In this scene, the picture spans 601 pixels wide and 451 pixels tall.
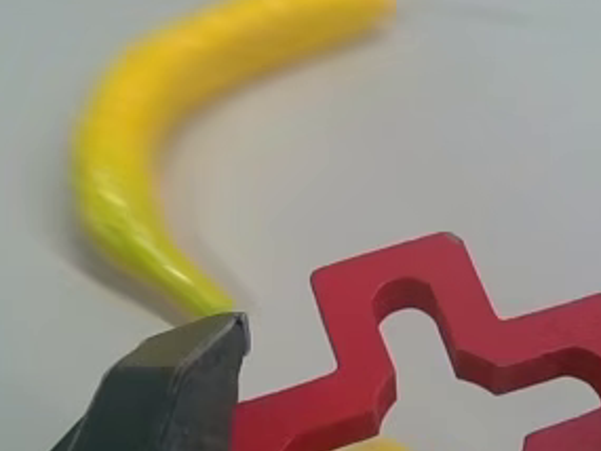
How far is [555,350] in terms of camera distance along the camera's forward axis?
0.309ft

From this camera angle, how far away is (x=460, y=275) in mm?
103

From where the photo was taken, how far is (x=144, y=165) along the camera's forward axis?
25.9 centimetres

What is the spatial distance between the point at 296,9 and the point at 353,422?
0.229 metres

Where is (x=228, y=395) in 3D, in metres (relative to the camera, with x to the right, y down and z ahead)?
(-0.008, 0.019, 0.092)

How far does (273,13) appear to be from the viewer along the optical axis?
29.5 cm

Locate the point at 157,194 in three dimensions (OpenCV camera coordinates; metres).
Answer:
(-0.047, -0.010, 0.283)

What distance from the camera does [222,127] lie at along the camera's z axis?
0.302m

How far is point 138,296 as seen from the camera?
0.261 m

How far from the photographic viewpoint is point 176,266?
9.56 inches

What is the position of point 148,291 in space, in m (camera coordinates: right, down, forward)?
(-0.046, 0.020, 0.261)

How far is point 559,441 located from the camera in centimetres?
8.8

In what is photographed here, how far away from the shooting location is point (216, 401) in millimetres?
87
